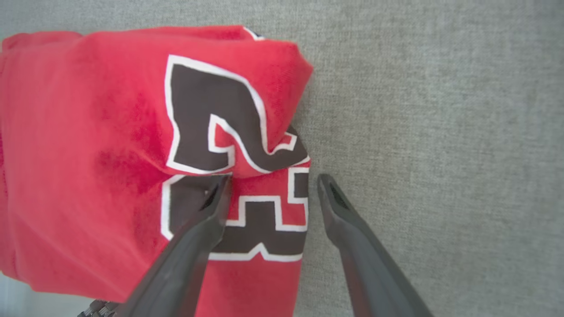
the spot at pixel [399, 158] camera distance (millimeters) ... 90
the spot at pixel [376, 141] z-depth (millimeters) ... 92
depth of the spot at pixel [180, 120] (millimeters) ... 82
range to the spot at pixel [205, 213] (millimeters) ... 78
